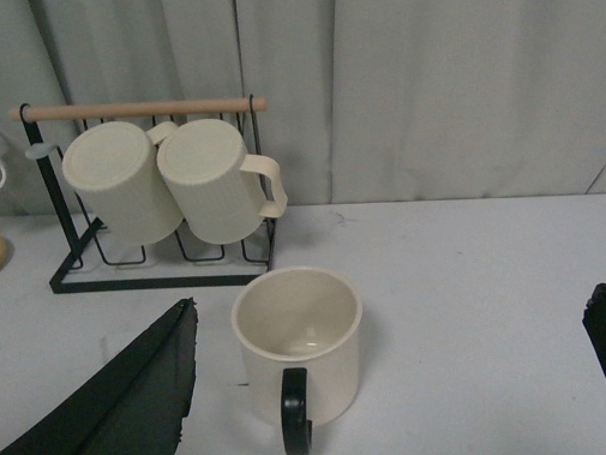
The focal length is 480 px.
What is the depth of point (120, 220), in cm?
42.1
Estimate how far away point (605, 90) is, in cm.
52.7
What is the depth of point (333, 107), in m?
0.532
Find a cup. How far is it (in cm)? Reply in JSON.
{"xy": [297, 317], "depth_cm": 40.6}
